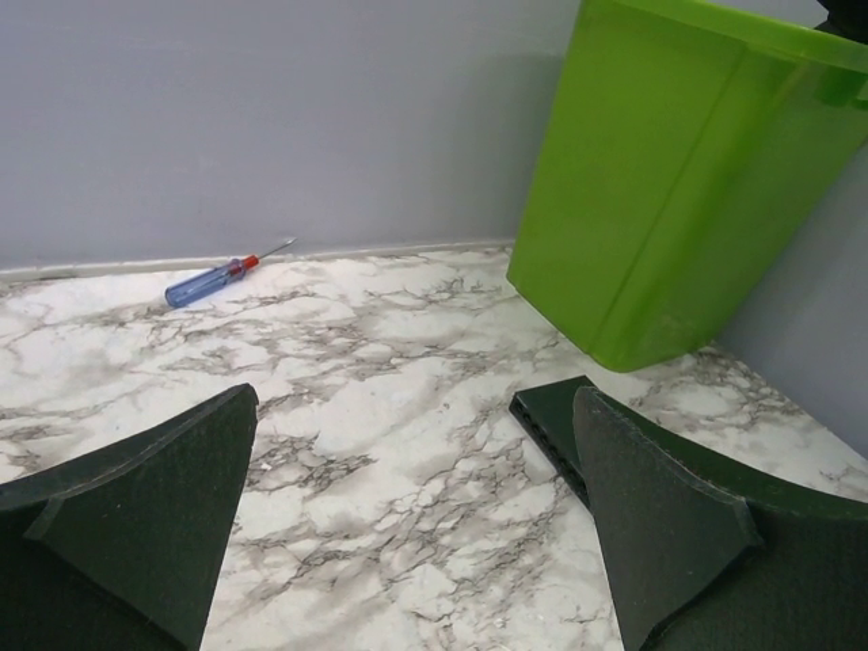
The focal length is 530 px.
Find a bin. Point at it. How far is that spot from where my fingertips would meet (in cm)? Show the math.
Where the fingertips would meet: at (414, 399), depth ≈ 14.9 cm
Bin: at (707, 122), depth ≈ 47.4 cm
Forward = object depth − fingertip depth = 47.4 − 14.9 = 32.5 cm
Right of the fingertips ≈ 24.9 cm
Down from the fingertips ≈ -20.7 cm
Straight-line distance = √(forward² + right² + down²) = √(32.5² + 24.9² + (-20.7)²) = 45.9 cm
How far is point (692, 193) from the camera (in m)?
0.504
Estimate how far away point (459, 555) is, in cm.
41.0
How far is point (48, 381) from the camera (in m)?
0.453
